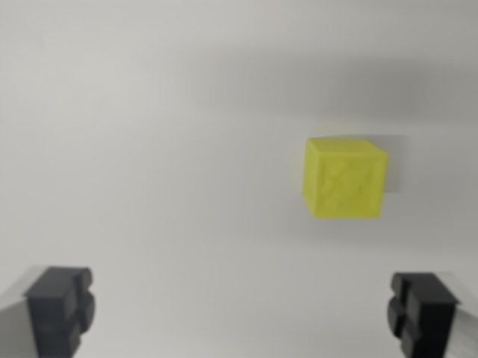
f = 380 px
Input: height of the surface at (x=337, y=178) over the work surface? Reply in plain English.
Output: It's 51 mm up.
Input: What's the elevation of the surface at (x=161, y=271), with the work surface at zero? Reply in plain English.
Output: It's 0 mm up.
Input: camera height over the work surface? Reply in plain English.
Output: It's 336 mm up.
